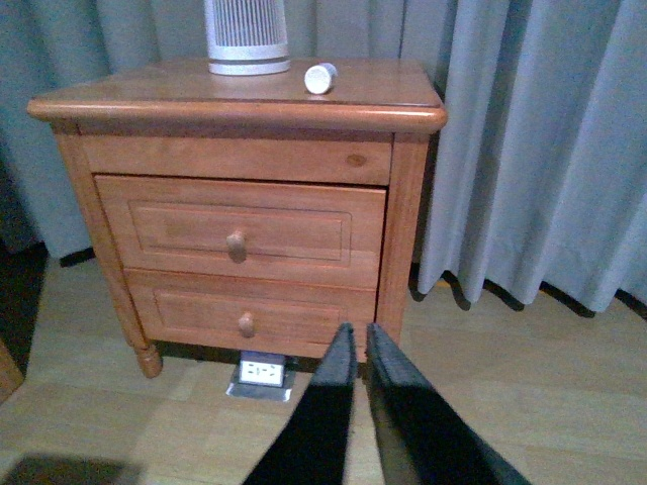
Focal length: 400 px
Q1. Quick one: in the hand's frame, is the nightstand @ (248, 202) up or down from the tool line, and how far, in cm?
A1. 13.9 cm down

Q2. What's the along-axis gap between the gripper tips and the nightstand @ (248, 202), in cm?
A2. 39.8 cm

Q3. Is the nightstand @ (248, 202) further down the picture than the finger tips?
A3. no

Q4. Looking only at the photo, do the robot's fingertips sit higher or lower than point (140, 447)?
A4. higher

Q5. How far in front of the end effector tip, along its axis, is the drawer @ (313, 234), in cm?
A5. 38.8 cm

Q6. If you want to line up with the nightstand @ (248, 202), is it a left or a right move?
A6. left

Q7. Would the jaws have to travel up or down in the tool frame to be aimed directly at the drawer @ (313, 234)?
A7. down

